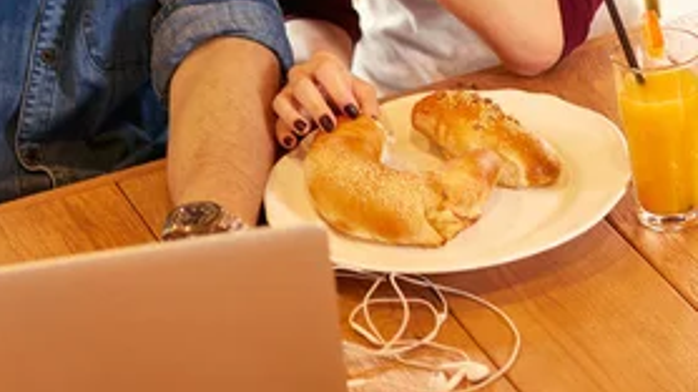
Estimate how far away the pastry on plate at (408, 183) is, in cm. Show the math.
Edges: (306, 147), (474, 222)
True size: about 14.4 cm
Apparent size = sqrt((474 - 306)^2 + (222 - 147)^2) = 184 px
Focal length: about 2170 px
Distance = focal length * true size / apparent size = 2170 * 14.4 / 184 = 169.8 cm
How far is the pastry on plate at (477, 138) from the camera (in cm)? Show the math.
Edges: (415, 102), (559, 176)
True size: about 13.2 cm
Apparent size = sqrt((559 - 415)^2 + (176 - 102)^2) = 162 px
Distance = focal length * true size / apparent size = 2170 * 13.2 / 162 = 176.8 cm
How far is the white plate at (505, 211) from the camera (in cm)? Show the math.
Edges: (265, 200), (629, 168)
True size: about 29.2 cm
Apparent size = sqrt((629 - 265)^2 + (200 - 168)^2) = 365 px
Distance = focal length * true size / apparent size = 2170 * 29.2 / 365 = 173.6 cm
